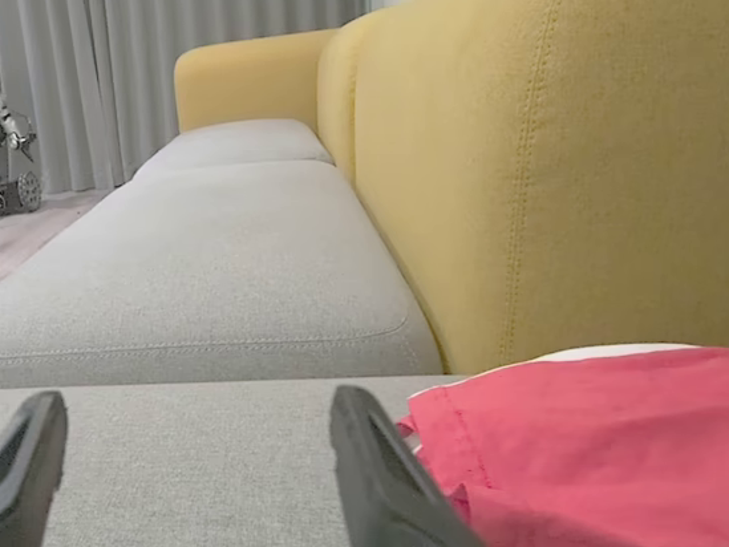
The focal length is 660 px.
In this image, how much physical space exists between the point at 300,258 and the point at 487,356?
0.27 m

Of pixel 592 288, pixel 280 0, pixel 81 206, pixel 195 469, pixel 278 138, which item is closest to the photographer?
pixel 195 469

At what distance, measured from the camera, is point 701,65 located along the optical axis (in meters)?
0.55

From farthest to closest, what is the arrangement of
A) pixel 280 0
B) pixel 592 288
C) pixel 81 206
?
pixel 280 0 → pixel 81 206 → pixel 592 288

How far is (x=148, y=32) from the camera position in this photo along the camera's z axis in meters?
3.54

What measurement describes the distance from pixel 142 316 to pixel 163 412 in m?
0.28

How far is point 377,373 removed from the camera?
0.65m

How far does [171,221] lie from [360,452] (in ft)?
3.11

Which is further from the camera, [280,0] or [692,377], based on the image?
[280,0]

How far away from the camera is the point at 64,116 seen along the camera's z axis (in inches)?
140.39

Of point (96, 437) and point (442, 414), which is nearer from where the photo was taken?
point (442, 414)

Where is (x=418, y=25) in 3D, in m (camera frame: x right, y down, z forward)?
(0.062, -0.311, 0.919)

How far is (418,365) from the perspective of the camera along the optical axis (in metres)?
0.67

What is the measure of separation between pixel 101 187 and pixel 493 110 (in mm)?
3530

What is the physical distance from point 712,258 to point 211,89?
258.4 centimetres

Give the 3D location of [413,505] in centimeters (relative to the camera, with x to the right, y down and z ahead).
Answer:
(0.6, 2.9, 8.4)

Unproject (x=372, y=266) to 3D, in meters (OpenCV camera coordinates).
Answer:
(0.008, -0.008, 0.825)

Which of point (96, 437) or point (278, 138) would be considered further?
point (278, 138)

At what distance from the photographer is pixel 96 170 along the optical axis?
12.081 feet

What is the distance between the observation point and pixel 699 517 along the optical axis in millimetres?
218

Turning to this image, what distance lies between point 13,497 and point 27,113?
4.02m

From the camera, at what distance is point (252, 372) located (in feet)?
2.05

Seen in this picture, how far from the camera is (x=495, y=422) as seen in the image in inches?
10.82
